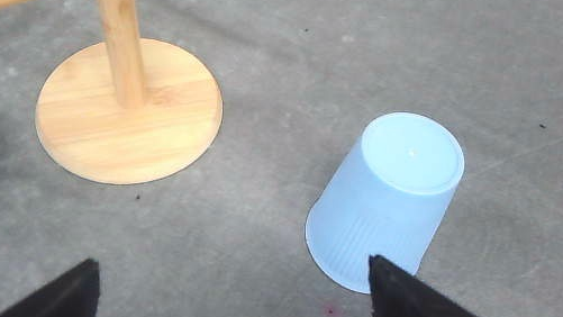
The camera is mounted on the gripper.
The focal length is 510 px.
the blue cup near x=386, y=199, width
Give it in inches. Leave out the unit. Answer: 2.6
